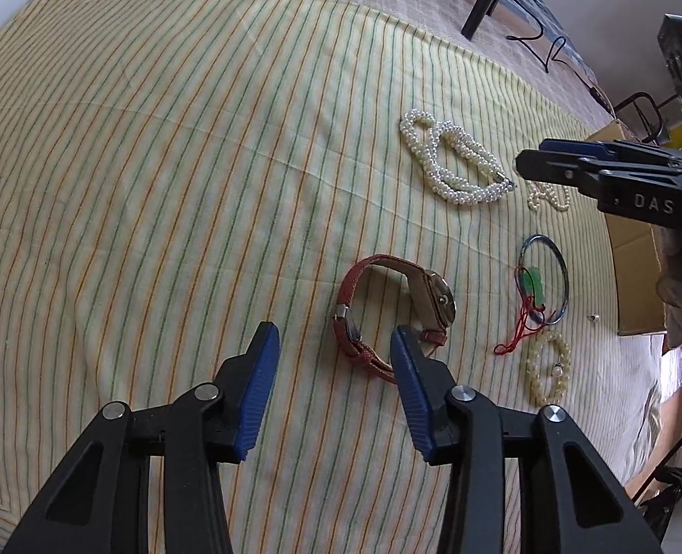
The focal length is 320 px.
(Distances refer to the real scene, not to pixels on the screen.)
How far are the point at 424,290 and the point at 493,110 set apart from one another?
0.195 m

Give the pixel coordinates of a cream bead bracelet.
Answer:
[546, 369]

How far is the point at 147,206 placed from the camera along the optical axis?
13.0 cm

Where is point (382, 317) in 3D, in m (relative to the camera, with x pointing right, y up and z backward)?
(0.021, -0.021, -0.162)

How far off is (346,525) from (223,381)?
124 millimetres

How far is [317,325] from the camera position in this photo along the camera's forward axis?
15.0 centimetres

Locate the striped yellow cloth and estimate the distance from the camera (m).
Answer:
(124, 182), 0.126 m

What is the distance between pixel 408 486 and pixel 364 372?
0.251 ft

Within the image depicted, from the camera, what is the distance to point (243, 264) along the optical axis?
0.143 meters

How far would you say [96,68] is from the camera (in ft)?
0.405

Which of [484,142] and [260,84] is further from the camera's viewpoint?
[484,142]

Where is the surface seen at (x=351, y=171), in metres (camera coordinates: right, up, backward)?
(0.006, 0.059, -0.171)

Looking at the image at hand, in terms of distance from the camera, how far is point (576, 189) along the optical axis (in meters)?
0.260

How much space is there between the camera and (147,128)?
134 mm

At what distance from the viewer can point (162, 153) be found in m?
0.136

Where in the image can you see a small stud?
(593, 318)

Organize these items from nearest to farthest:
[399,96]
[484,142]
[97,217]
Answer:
[97,217], [399,96], [484,142]

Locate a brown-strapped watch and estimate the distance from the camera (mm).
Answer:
(393, 308), 165 mm

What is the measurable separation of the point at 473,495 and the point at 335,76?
22.3cm

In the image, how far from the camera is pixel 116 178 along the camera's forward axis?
4.91 inches

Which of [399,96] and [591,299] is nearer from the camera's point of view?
[399,96]
